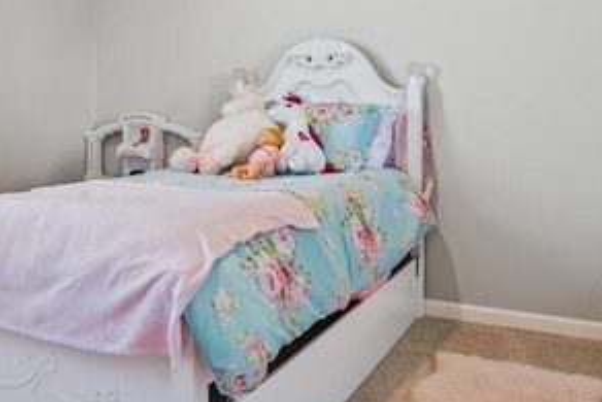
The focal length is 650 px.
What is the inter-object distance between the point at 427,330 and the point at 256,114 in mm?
1308

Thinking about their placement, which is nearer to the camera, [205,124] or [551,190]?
[551,190]

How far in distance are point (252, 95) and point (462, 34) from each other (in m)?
1.08

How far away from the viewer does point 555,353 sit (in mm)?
2903

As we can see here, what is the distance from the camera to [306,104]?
332 centimetres

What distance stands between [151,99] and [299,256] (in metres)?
2.37

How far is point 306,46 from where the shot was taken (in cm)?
340

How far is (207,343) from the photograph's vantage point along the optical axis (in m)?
1.46

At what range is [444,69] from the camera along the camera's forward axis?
322 centimetres

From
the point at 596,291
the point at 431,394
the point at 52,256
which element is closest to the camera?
the point at 52,256

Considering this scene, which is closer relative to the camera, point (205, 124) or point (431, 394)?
point (431, 394)

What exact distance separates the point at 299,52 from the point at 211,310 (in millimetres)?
2210

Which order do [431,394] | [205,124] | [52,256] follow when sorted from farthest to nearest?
[205,124] → [431,394] → [52,256]

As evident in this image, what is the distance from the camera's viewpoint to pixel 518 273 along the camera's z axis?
3.20 m

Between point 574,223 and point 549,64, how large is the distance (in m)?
0.73

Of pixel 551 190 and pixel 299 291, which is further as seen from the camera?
pixel 551 190

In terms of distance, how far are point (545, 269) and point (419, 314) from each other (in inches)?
24.8

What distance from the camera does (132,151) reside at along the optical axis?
12.5 feet

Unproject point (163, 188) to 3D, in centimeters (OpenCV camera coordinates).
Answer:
(-50, -5, 229)

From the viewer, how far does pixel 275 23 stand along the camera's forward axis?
3.56 meters

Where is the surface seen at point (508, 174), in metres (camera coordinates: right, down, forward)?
(0.97, -0.14, 3.16)

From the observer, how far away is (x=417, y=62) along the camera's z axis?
3.25m

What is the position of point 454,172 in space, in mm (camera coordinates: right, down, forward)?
(743, -153, 3261)
